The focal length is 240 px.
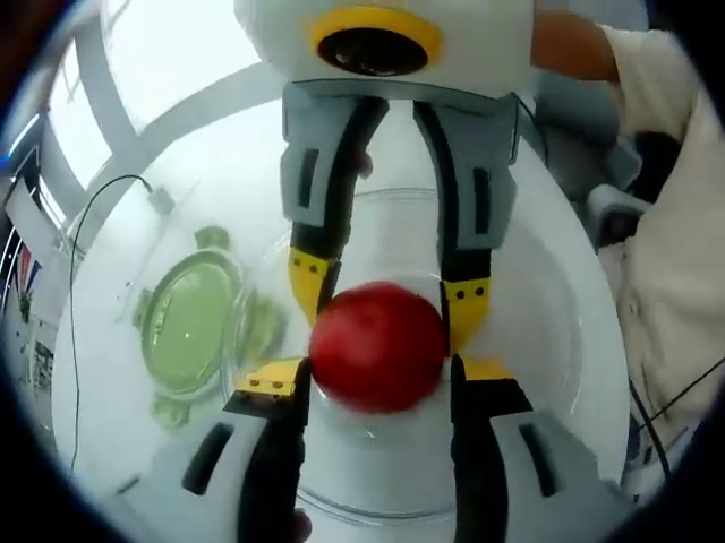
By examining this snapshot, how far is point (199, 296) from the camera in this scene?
186 mm

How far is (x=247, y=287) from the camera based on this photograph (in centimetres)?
18.6

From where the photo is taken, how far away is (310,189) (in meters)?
0.102

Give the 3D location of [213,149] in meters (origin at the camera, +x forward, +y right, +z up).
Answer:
(0.440, -0.381, 0.268)

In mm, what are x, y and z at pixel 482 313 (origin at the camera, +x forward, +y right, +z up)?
(107, 54, -26)

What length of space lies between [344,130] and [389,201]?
0.142m

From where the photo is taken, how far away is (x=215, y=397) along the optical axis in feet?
0.425

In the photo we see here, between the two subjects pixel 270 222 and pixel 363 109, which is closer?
pixel 363 109

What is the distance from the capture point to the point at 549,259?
6.42 inches

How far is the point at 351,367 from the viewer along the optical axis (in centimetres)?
9.8

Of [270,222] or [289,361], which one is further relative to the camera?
[270,222]

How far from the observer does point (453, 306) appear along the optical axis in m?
0.108

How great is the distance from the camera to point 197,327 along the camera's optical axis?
16.6cm

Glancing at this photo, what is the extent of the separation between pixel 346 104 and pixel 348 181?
3.6 cm

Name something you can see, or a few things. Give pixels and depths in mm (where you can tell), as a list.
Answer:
- round white table (203, 148): 475 mm
- clear glass container (544, 295)
- pale shirt (668, 260)
- green-tinted lid (192, 322): 170 mm
- thin black cable (73, 284)
- red tomato (381, 346): 99 mm

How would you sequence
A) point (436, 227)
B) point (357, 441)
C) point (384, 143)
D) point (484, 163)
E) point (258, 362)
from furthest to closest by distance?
point (384, 143)
point (436, 227)
point (258, 362)
point (357, 441)
point (484, 163)

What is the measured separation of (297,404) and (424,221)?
174 millimetres

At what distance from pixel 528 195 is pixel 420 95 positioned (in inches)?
8.18
